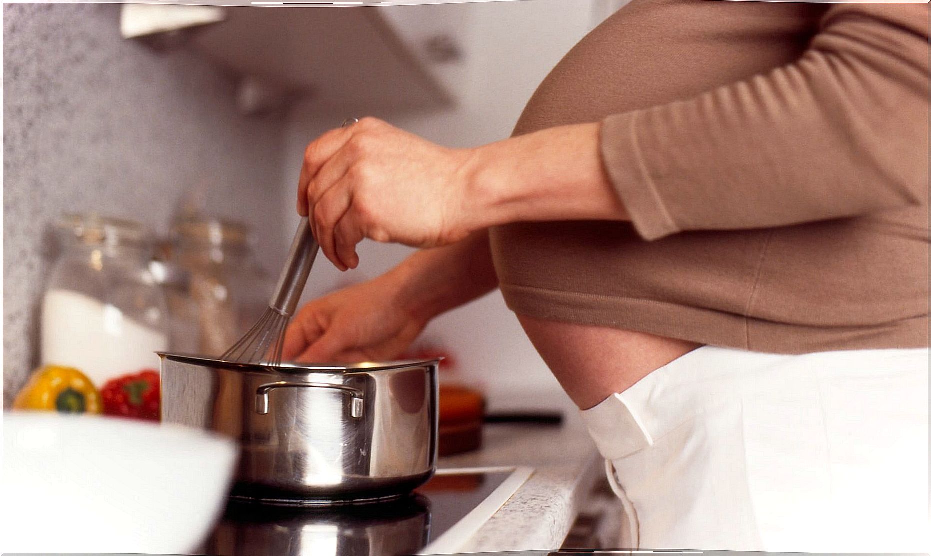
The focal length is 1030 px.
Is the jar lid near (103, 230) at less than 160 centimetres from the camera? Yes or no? yes
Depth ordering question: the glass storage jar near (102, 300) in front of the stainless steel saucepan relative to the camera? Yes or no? no
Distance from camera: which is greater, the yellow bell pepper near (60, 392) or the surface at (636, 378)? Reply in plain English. The farther one is the yellow bell pepper near (60, 392).
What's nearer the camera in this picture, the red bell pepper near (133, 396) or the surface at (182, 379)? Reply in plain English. The surface at (182, 379) is closest.
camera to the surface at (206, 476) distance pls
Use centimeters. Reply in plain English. Its depth is about 70.4 centimetres.
